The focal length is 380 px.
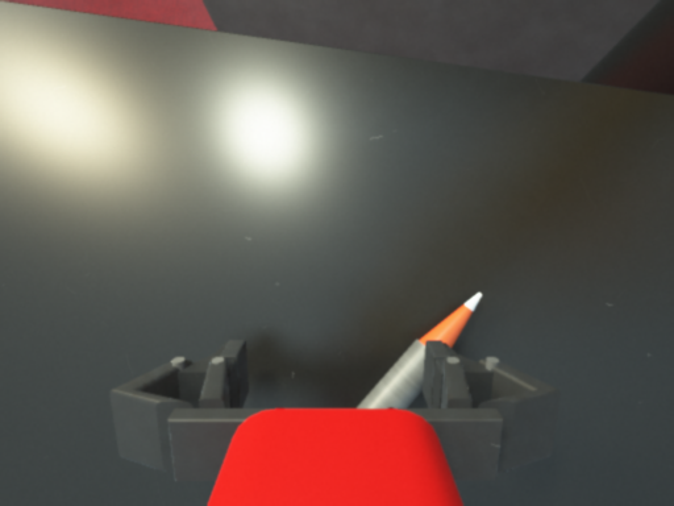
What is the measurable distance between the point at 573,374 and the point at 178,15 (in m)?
1.38

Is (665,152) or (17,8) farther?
(17,8)

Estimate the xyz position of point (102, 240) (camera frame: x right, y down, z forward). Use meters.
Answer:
(-0.127, -0.007, 0.203)

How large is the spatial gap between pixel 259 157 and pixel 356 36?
57.8 cm

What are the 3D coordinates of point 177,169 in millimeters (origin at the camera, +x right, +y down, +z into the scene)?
(-88, -46, 206)

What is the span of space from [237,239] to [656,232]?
21.3 cm

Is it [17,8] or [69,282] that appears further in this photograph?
[17,8]

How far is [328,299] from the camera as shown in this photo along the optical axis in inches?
7.58

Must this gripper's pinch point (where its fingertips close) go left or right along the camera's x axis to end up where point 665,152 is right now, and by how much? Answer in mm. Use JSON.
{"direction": "right", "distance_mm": 170}

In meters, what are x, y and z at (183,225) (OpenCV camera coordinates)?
(-0.082, -0.014, 0.202)

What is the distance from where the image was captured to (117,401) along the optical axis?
127 millimetres

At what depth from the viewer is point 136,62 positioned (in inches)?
8.53

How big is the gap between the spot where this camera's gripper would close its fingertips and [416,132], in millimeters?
128

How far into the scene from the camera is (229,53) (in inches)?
8.44

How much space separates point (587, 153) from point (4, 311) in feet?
1.04

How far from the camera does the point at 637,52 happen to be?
29.2cm

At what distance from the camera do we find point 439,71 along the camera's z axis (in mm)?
206

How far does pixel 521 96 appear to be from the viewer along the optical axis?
0.663ft

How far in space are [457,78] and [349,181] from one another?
0.08 meters

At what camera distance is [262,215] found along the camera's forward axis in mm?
200

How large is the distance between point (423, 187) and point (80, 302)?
0.624 feet

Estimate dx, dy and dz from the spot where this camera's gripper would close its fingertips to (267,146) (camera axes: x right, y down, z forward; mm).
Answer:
(-37, -108, 38)

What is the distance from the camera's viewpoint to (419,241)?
194 millimetres
